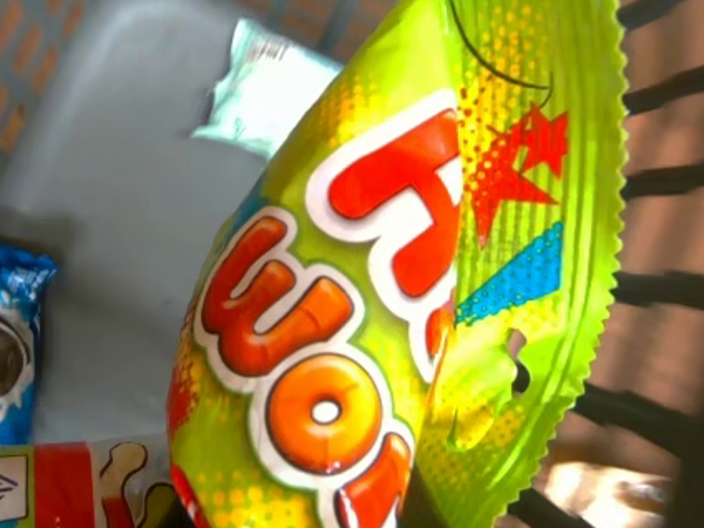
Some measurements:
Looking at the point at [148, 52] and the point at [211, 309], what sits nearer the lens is the point at [211, 309].
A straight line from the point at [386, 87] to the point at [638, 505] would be 0.124 m long.
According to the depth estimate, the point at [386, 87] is 0.071 m from the camera.
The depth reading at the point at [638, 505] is 0.138 m.
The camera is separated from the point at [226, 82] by 0.305 m.
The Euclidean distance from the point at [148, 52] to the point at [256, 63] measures 0.073 m.
